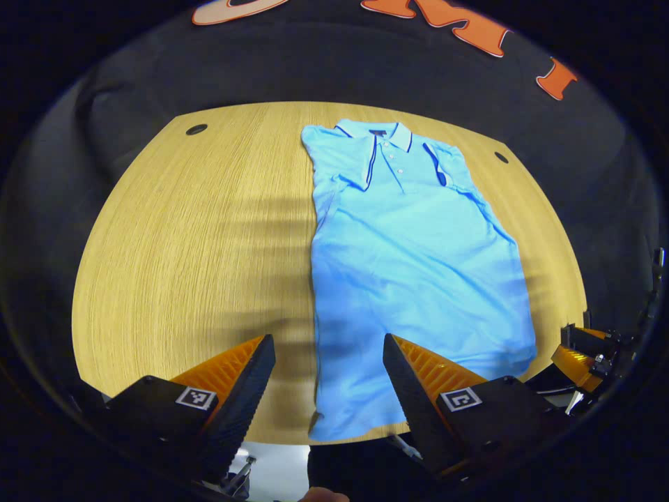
> Quick check: how far is the spot at [295, 203] from the wooden worktop at [198, 244], in meters? Answer in a sentence.
I'd say 0.149 metres.
> Are the camera and the spot at [430, 236] more than 0.5 metres apart? Yes or no?
no
> What's the z-distance of the spot at [465, 127] from the camera, in meters? Tell me briefly.
Close to 0.531 metres.
> Depth to the wooden worktop at [198, 244], please. Give it in meters. Answer in a sentence.
That's 0.256 metres.
> which one closer to camera, the spot at [456, 386] or the spot at [255, 160]? Tell me briefly.
The spot at [456, 386].
> Guess how far the spot at [295, 203] is from the lens. Give it in meters. Answer in a sentence.
The camera is 0.305 metres from the spot at [295, 203].
> The spot at [344, 338] is how far from the camera, in meters? Answer in a sentence.
The spot at [344, 338] sits about 0.219 metres away.
> What is the distance between the camera and the spot at [272, 100], in meters? Answer in a sentence.
Its depth is about 0.453 metres.
